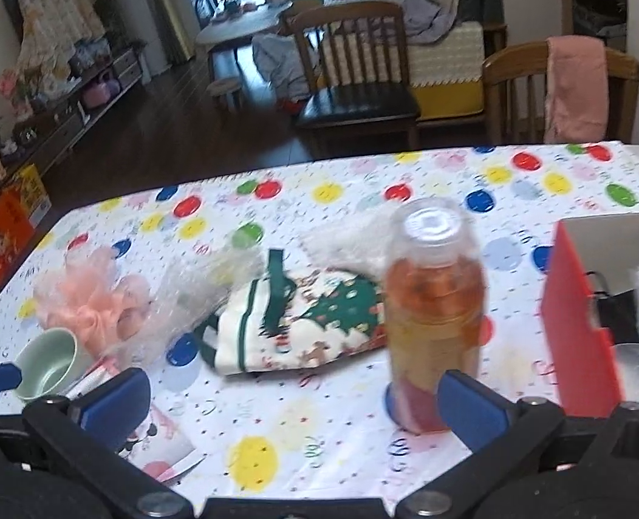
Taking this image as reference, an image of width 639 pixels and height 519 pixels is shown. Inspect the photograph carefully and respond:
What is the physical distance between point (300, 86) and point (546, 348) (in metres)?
2.27

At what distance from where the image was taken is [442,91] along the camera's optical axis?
5.761 feet

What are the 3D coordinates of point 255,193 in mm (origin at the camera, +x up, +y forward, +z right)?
(94, 632, -90)

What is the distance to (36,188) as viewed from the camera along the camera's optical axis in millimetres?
2253

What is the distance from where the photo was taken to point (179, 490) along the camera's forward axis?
32.0cm

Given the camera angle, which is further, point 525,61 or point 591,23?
point 591,23

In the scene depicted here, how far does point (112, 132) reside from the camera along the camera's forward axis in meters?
3.14

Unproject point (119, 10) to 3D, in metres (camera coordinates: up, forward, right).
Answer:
(2.393, 3.537, -1.866)

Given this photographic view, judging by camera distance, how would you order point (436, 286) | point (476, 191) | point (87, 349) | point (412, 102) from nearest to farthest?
point (436, 286) < point (87, 349) < point (476, 191) < point (412, 102)

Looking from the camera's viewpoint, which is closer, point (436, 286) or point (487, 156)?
point (436, 286)

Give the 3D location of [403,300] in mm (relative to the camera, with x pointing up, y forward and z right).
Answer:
(-23, 253, 47)

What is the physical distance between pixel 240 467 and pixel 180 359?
0.462 ft

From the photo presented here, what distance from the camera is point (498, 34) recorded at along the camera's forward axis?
1.66m

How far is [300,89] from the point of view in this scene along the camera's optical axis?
2.37m

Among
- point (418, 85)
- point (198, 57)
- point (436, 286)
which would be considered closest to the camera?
point (436, 286)

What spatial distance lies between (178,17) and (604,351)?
4.81 m

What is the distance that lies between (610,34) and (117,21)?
4.10 meters

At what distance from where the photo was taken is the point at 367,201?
564 mm

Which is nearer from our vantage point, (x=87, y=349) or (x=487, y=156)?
(x=87, y=349)

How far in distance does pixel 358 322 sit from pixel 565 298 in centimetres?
17.1

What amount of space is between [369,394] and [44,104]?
329.3 centimetres

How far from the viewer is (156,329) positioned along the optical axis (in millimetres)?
453

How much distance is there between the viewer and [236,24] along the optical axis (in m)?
3.13
